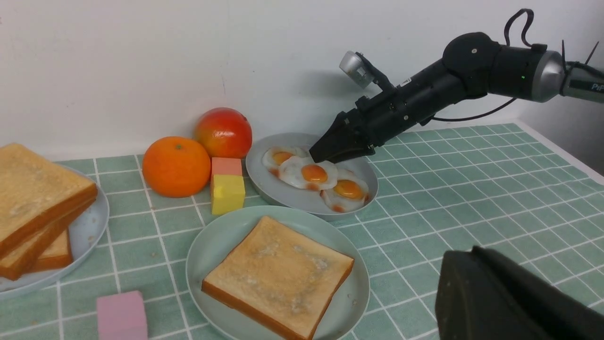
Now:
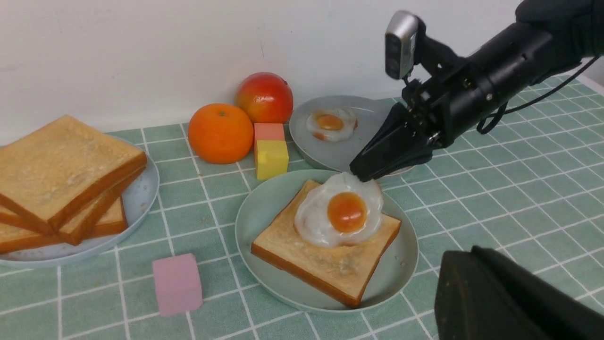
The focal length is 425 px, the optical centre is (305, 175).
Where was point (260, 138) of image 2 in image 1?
[217, 172]
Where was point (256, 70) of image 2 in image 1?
[216, 105]
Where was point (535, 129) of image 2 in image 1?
[481, 173]
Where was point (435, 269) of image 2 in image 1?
[385, 308]
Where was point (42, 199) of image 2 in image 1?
out of view
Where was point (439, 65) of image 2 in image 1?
moved
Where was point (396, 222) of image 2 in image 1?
[349, 260]
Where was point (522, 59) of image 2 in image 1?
moved
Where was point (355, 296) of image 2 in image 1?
[305, 336]
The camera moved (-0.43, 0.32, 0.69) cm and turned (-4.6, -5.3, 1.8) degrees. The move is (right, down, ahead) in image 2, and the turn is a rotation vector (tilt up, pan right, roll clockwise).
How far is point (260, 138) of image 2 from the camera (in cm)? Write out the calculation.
Match in image 1: (217, 172)
Lens distortion: small
Corrected for the turn = (217, 172) rotated by (4.6, 5.3, -1.8) degrees = (257, 140)
Shift in x = 257 - 260 = -3 px, too small to triangulate
Depth by eye: about 51.7 cm
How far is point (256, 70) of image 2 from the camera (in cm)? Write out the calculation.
Match in image 1: (216, 105)
Lens distortion: small
Corrected for the turn = (216, 105) rotated by (4.6, 5.3, -1.8) degrees = (253, 73)
Shift in x = 253 - 256 = -3 px, too small to triangulate
Depth by eye: about 58.8 cm
